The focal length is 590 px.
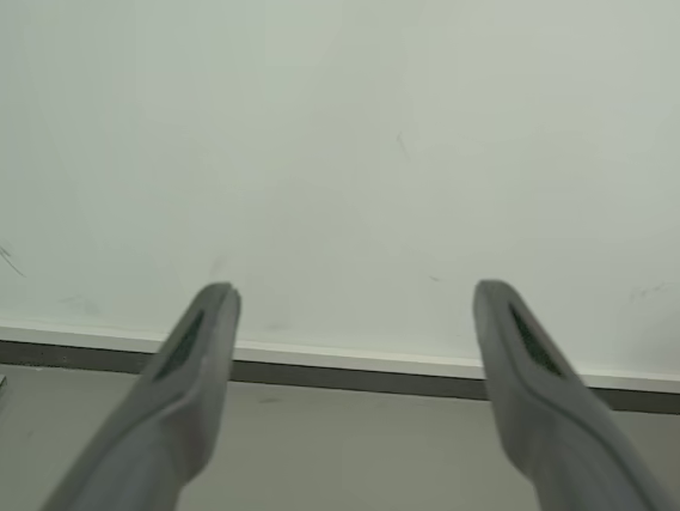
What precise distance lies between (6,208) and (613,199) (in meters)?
0.728

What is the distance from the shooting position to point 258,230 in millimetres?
709

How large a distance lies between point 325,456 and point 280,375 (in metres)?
0.138

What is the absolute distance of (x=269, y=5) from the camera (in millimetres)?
583

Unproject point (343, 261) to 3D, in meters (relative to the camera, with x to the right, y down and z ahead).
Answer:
(0.006, 0.008, 0.734)

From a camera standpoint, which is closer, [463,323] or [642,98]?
[642,98]

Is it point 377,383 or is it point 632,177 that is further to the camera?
point 377,383

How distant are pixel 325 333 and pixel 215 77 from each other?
0.360 meters

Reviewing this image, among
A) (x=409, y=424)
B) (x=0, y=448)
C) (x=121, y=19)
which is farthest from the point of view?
(x=409, y=424)

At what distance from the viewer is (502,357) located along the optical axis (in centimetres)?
8.9

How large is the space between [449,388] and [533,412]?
78.8 centimetres

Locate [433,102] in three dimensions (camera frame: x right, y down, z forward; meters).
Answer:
(0.103, -0.167, 0.635)

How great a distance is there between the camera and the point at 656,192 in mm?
693

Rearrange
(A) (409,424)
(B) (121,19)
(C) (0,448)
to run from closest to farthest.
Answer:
1. (B) (121,19)
2. (C) (0,448)
3. (A) (409,424)

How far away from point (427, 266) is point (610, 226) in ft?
0.758

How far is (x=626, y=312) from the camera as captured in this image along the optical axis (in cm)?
78.4

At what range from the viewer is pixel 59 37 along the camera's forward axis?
1.950ft

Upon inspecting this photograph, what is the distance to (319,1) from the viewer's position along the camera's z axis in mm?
582

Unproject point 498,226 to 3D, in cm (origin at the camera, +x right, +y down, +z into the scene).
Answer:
(19.7, -3.5, 71.4)

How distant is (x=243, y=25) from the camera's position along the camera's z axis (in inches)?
23.33

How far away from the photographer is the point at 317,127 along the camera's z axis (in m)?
0.646

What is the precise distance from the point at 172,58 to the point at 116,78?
66mm

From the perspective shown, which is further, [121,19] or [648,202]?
[648,202]
